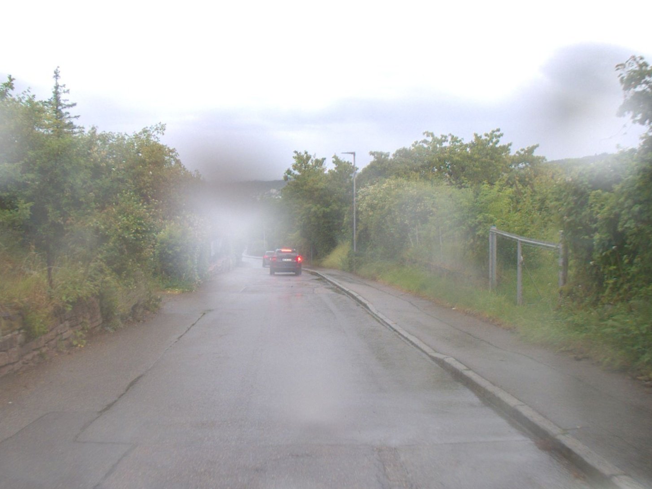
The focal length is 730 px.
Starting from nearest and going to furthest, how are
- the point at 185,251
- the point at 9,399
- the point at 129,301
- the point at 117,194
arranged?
the point at 9,399
the point at 129,301
the point at 117,194
the point at 185,251

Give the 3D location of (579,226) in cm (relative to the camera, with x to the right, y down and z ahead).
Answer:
(368, -25, 1059)

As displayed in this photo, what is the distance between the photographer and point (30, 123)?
573 inches

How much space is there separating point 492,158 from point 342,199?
1889 centimetres

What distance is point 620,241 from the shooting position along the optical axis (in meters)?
9.51

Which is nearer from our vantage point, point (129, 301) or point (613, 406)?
point (613, 406)

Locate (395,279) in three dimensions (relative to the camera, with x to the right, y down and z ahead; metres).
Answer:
(2.38, 1.13, 24.87)

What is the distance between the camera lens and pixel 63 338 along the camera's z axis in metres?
9.89

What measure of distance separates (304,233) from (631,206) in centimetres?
5696

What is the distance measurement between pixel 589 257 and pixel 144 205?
8534mm

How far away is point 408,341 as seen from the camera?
39.8 feet

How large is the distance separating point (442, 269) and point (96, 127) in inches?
432

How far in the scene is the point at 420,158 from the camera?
37.9 meters

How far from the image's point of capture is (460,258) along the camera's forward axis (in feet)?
66.4

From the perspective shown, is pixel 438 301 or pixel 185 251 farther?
pixel 185 251

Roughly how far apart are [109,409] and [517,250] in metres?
12.3

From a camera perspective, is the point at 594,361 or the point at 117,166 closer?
the point at 594,361

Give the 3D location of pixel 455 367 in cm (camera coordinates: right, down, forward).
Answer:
(159, 144, 894)

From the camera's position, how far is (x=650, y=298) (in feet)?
30.5

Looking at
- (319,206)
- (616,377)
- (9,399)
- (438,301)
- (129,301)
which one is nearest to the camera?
(9,399)

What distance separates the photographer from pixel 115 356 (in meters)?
9.94

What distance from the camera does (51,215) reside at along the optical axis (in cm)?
1486

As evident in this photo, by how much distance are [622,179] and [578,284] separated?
78.8 inches
